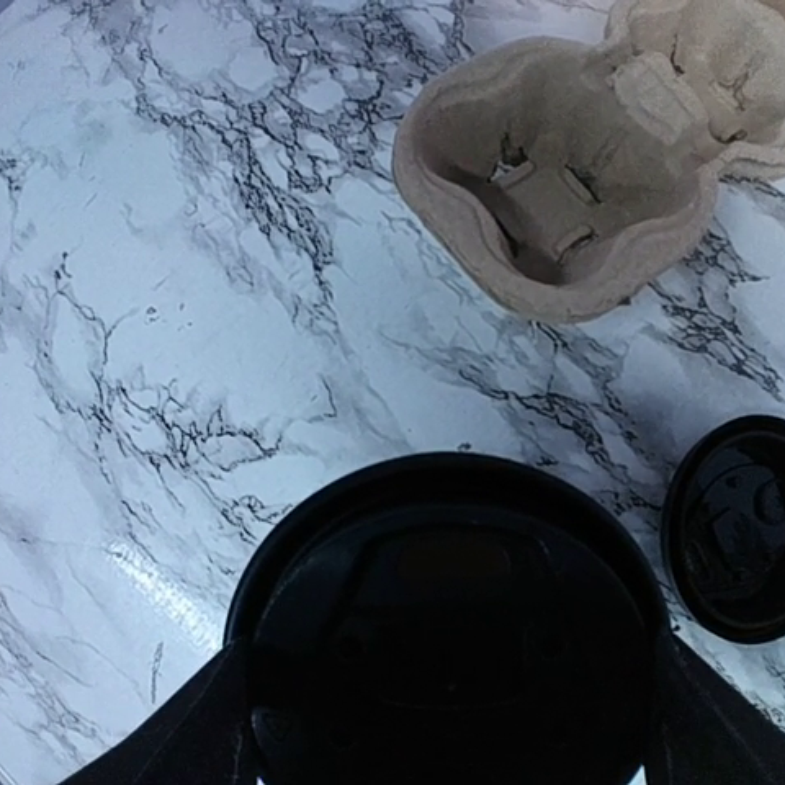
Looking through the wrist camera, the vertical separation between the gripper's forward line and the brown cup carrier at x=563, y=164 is 7.5 centimetres up.
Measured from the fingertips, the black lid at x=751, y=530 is 16.9 centimetres away.
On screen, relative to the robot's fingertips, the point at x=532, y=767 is lower.
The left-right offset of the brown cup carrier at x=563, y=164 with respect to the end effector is 5.0 centimetres right.
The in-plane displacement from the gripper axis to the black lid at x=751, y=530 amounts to 12.6 centimetres right and 5.6 centimetres down.
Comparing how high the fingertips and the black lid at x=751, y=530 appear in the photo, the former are lower.
